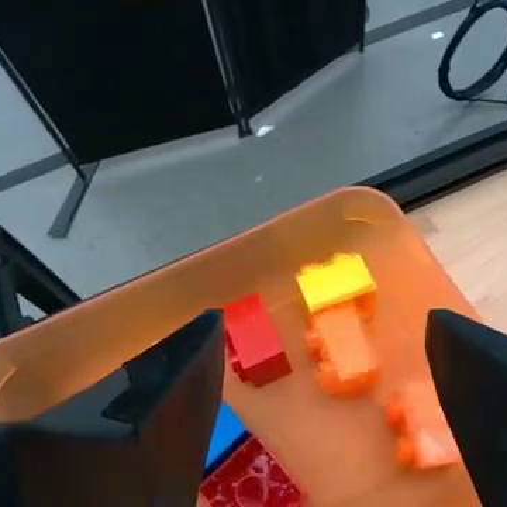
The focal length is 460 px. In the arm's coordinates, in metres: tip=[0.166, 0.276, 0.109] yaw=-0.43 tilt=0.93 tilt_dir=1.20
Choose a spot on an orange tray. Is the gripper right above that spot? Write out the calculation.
Orange tray: pixel (326, 434)
Where the gripper would land: (326, 436)
Error right in the image ≈ 0.000 m
Error up in the image ≈ 0.001 m
Image right, in the arm's axes = (cos(yaw), sin(yaw)) = (cos(-0.43), sin(-0.43)) = (0.909, -0.417)
Image up, in the arm's axes = (-sin(yaw), cos(yaw)) = (0.417, 0.909)
Move = error right × image right + error up × image up = 0.000 × (0.909, -0.417) + 0.001 × (0.417, 0.909) = (0.000, 0.001) m
Goal = tip + move = (0.166, 0.276) + (0.000, 0.001) = (0.166, 0.277) m
Distance to move = √(0.000² + 0.001²) = 0.001 m
Lined up (within 0.02 m)? 0.001 < 0.02, so yes
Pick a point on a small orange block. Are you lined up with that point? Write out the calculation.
Small orange block: pixel (426, 442)
Where the gripper would land: (326, 436)
Error right in the image ≈ 0.036 m
Error up in the image ≈ -0.010 m
Image right, in the arm's axes = (cos(yaw), sin(yaw)) = (cos(-0.43), sin(-0.43)) = (0.909, -0.417)
Image up, in the arm's axes = (-sin(yaw), cos(yaw)) = (0.417, 0.909)
Move = error right × image right + error up × image up = 0.036 × (0.909, -0.417) + (-0.010) × (0.417, 0.909) = (0.029, -0.024) m
Goal = tip + move = (0.166, 0.276) + (0.029, -0.024) = (0.195, 0.252) m
Distance to move = √(0.029² + (-0.024)²) = 0.038 m
Lined up (within 0.02 m)? 0.038 ≥ 0.02, so no
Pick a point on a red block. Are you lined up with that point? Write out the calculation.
Red block: pixel (257, 354)
Where the gripper would land: (326, 436)
Error right in the image ≈ -0.027 m
Error up in the image ≈ 0.028 m
Image right, in the arm's axes = (cos(yaw), sin(yaw)) = (cos(-0.43), sin(-0.43)) = (0.909, -0.417)
Image up, in the arm's axes = (-sin(yaw), cos(yaw)) = (0.417, 0.909)
Move = error right × image right + error up × image up = -0.027 × (0.909, -0.417) + 0.028 × (0.417, 0.909) = (-0.013, 0.037) m
Goal = tip + move = (0.166, 0.276) + (-0.013, 0.037) = (0.153, 0.313) m
Distance to move = √((-0.013)² + 0.037²) = 0.039 m
Lined up (within 0.02 m)? 0.039 ≥ 0.02, so no
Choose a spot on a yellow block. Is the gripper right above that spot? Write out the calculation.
Yellow block: pixel (335, 282)
Where the gripper would land: (326, 436)
Error right in the image ≈ 0.007 m
Error up in the image ≈ 0.058 m
Image right, in the arm's axes = (cos(yaw), sin(yaw)) = (cos(-0.43), sin(-0.43)) = (0.909, -0.417)
Image up, in the arm's axes = (-sin(yaw), cos(yaw)) = (0.417, 0.909)
Move = error right × image right + error up × image up = 0.007 × (0.909, -0.417) + 0.058 × (0.417, 0.909) = (0.031, 0.050) m
Goal = tip + move = (0.166, 0.276) + (0.031, 0.050) = (0.197, 0.326) m
Distance to move = √(0.031² + 0.050²) = 0.059 m
Lined up (within 0.02 m)? 0.059 ≥ 0.02, so no
